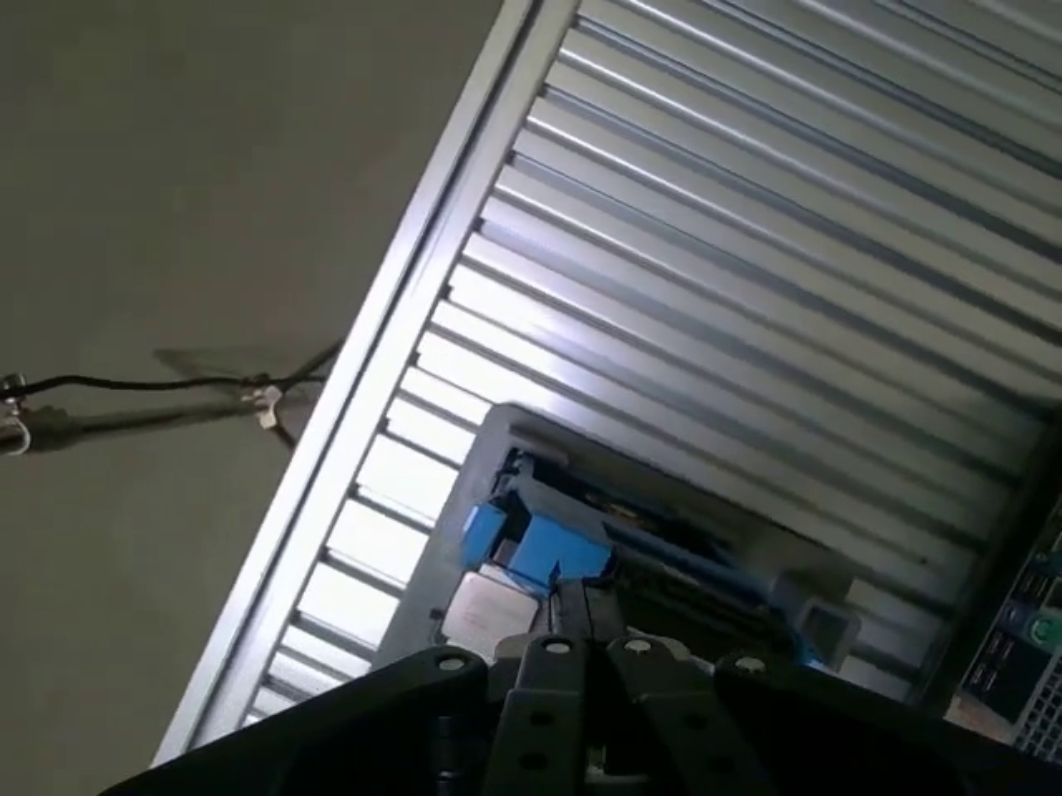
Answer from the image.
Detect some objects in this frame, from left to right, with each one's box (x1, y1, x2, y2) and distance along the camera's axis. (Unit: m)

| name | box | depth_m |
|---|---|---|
| blue plastic part | [461, 504, 506, 570] | 0.200 |
| blue plastic part | [508, 516, 612, 594] | 0.200 |

